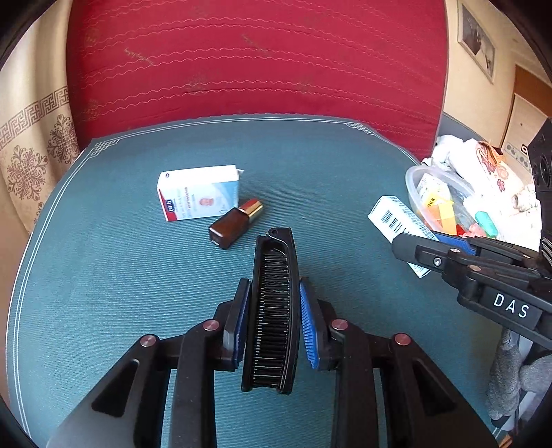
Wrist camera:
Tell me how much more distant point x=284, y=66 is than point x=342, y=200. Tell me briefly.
21.5 cm behind.
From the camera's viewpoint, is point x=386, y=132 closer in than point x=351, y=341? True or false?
False
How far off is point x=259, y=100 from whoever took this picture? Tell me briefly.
Around 51.6 cm.
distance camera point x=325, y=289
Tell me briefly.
Looks like 16.6 cm.
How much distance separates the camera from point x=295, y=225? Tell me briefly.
21.3 cm or so.
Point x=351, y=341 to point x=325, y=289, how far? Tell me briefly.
The distance is about 10.3 cm.
